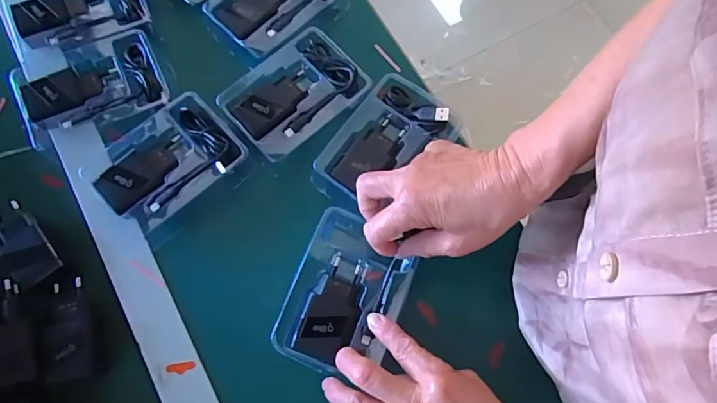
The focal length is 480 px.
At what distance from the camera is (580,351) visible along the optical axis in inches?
12.35

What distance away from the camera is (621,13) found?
4.581ft

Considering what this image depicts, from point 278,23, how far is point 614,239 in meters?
0.370

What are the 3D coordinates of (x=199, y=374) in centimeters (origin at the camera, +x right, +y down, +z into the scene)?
(-12.8, 13.9, 38.3)

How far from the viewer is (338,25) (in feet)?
1.593

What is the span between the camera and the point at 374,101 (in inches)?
17.24

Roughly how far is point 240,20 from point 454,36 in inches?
40.36

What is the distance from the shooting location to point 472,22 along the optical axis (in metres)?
1.375

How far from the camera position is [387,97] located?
446 millimetres

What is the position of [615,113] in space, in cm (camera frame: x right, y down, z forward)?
(11.0, -3.8, 20.4)

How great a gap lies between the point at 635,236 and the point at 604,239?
0.075 feet

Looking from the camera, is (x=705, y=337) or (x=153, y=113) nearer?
(x=705, y=337)

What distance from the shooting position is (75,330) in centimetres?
37.5

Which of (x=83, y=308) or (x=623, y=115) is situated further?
(x=83, y=308)

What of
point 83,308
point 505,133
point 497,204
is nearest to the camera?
point 497,204

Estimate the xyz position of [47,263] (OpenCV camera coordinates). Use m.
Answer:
(-0.260, 0.052, 0.398)

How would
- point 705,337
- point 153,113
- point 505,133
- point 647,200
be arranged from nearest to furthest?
point 705,337, point 647,200, point 153,113, point 505,133

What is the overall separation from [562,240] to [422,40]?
111.1cm

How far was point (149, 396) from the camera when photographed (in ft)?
1.279

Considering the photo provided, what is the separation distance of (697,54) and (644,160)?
0.130ft

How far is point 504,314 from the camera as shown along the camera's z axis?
1.447 feet

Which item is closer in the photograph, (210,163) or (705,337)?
(705,337)

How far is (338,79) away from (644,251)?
0.327 metres
